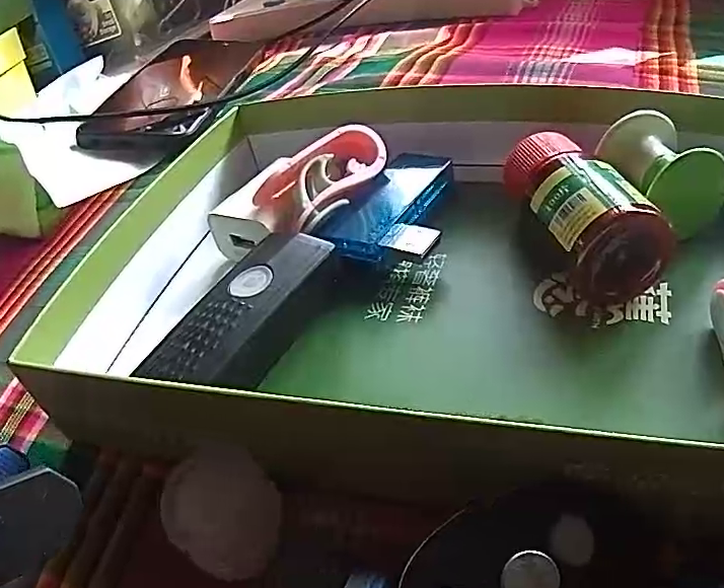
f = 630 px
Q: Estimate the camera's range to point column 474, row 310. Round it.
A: 18 centimeters.
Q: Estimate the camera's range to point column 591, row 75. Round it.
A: 29 centimeters.
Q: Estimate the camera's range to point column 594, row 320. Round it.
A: 16 centimeters.
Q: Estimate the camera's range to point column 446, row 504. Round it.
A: 13 centimeters.
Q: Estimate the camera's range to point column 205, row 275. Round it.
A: 23 centimeters.
